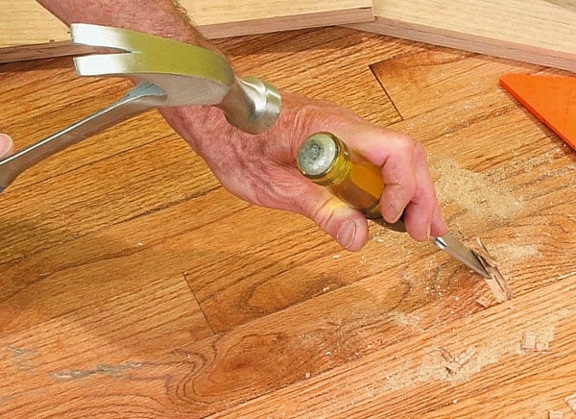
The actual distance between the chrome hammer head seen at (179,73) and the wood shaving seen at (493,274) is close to 37.9 cm.
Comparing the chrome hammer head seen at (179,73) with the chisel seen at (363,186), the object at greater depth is the chisel.
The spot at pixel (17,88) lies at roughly 107.0 cm from the camera.
